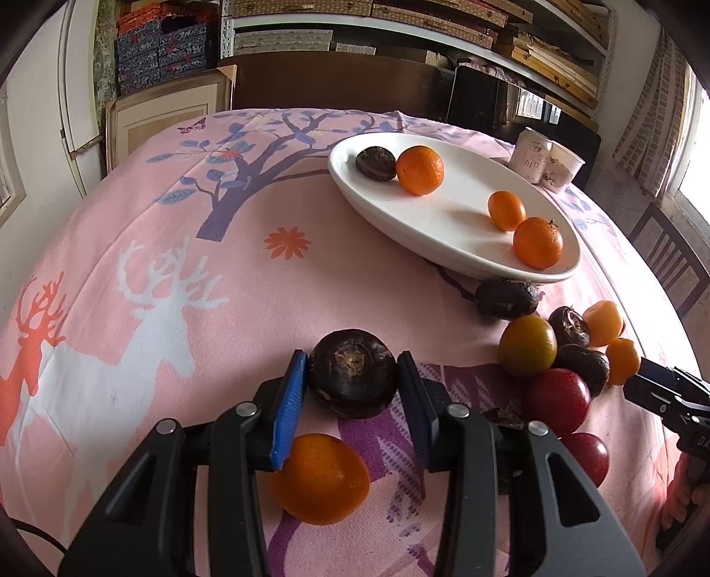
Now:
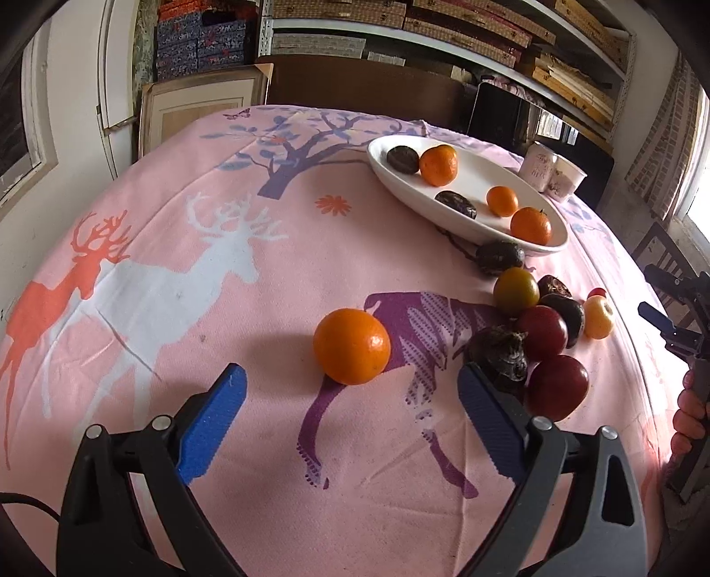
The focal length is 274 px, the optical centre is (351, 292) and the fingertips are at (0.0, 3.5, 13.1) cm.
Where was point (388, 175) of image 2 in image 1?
[355, 196]
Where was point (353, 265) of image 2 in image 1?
[311, 337]
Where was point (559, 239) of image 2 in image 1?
[573, 256]
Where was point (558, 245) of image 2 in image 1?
[572, 266]
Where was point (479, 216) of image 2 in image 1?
[476, 235]
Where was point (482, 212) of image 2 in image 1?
[480, 226]
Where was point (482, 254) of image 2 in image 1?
[484, 299]
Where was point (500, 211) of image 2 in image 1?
[505, 226]
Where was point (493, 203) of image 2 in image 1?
[496, 215]
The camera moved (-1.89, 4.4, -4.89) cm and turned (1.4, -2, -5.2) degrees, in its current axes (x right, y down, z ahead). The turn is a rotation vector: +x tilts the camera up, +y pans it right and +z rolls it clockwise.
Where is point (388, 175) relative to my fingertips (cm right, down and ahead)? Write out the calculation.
Match in image 1: (355, 196)
Lens distortion: too large to triangulate
Estimated depth ≈ 21.9 cm
Right of the camera ≈ 3.2 cm
Down from the camera ≈ -10.1 cm
Offset = (right, down, depth) - fingertips = (3.2, -10.1, 21.9) - (0.0, 3.5, 13.1) = (3.2, -13.6, 8.8) cm
Is that point where the fingertips would close? no
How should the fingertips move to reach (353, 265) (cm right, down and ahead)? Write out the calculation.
Match in image 1: (311, 337)
Lens distortion: small
With the camera's turn undone = (311, 337) rotated by (-1.4, 2, 5.2) degrees = (316, 340)
Shift in y = 340 - 265 = 75 px
Pixels from centre = 340 - 292 = 48 px
Depth = (focal length * move down - pixels from centre * move ahead) / shift = (274 * 4.4 - 48 * (-4.89)) / 75 = (1205.6 - (-234.72)) / 75 = 1440.32 / 75 = 19.2 cm
Right of the camera = (x - centre x) * depth / focal length = (353 - 351) * 19.2 / 274 = 0.1 cm
Down from the camera = (y - centre y) * depth / focal length = (265 - 292) * 19.2 / 274 = -1.9 cm
Offset = (right, down, depth) - fingertips = (0.1, -1.9, 19.2) - (0.0, 3.5, 13.1) = (0.1, -5.4, 6.1) cm
Is that point where the fingertips would close? no
